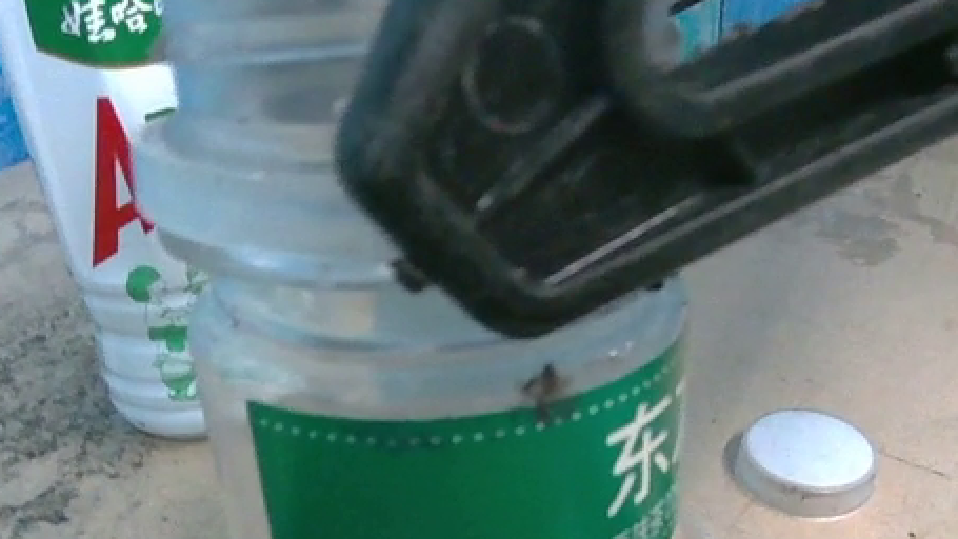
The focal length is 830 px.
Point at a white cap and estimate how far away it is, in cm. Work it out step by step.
Pixel: (805, 462)
Opposite edges: (733, 464), (874, 464)
Apparent size = 874 - 733 = 141 px
Physical size ≈ 4.0 cm
Distance from the camera = focal length * physical size / apparent size = 830 * 4.0 / 141 = 23.5 cm
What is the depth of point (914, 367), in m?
0.300
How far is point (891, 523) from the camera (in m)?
0.234
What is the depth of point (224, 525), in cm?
24.5
